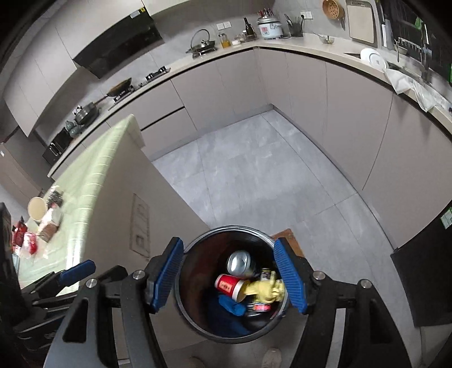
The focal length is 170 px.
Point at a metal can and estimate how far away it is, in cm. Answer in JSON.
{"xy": [240, 263], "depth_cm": 39.9}
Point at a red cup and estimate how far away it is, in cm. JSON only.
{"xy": [229, 285], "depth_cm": 42.6}
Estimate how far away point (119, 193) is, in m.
0.391
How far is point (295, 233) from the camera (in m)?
0.961
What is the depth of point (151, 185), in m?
0.608
